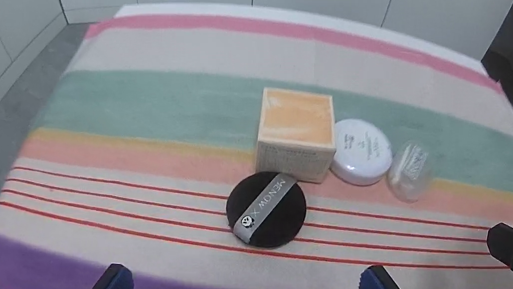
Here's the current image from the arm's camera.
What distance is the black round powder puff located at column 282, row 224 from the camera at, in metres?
Approx. 0.196 m

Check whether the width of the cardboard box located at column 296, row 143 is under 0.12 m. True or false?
True

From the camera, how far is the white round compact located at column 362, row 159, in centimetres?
Approx. 21.9 cm

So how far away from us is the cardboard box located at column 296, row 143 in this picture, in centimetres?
Approx. 19.1 cm

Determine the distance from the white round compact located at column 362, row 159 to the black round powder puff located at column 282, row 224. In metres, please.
Approx. 0.082 m

